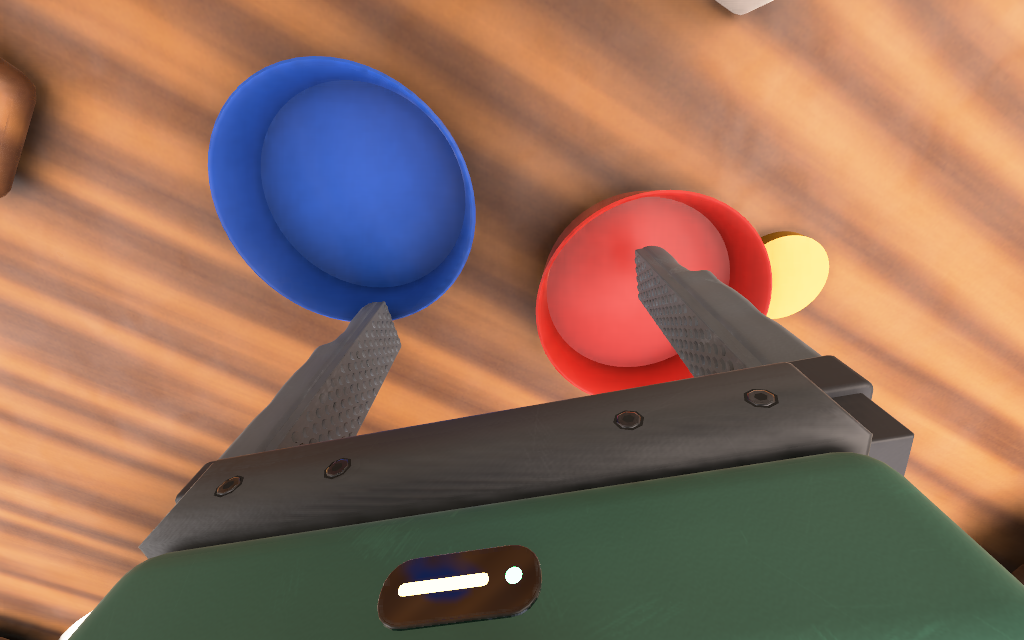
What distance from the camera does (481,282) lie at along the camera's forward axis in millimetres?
217

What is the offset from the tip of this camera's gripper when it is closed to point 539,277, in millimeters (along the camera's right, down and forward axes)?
(14, -13, 30)

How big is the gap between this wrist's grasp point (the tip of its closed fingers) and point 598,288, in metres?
0.050

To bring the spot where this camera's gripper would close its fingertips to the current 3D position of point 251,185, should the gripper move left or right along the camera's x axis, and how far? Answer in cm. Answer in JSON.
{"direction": "left", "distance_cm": 11.3}

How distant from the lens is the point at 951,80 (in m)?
0.176

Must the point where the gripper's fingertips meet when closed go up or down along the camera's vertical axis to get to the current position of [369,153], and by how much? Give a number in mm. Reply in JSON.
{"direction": "up", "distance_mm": 63}

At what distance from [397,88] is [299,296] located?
99 millimetres

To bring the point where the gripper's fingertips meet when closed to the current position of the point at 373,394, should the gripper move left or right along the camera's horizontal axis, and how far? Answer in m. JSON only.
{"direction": "left", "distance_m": 0.052}

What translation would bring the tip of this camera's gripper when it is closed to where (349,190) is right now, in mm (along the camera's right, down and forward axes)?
(-73, -49, 1)

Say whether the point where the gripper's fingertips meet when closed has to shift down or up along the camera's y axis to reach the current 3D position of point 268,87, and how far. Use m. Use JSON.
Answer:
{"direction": "up", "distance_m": 0.077}

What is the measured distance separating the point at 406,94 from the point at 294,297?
10.0cm

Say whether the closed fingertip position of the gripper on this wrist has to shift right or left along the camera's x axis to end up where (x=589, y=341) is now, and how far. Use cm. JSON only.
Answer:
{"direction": "right", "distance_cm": 4.1}

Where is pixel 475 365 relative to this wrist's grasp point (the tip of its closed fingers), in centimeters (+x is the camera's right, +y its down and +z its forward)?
(-2.1, 3.5, 5.4)

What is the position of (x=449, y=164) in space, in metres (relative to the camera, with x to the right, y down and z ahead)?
(-0.027, -0.068, 0.181)

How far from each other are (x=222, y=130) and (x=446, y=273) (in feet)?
0.322

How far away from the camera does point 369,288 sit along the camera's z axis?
0.684ft

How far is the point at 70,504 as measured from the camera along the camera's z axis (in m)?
0.291

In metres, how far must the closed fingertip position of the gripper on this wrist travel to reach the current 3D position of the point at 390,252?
0.065

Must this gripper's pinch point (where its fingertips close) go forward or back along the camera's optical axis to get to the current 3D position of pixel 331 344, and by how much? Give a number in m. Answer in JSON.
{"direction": "back", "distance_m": 0.035}

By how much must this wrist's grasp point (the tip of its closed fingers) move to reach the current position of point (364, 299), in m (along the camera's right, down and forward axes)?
(-0.072, -0.001, 0.016)
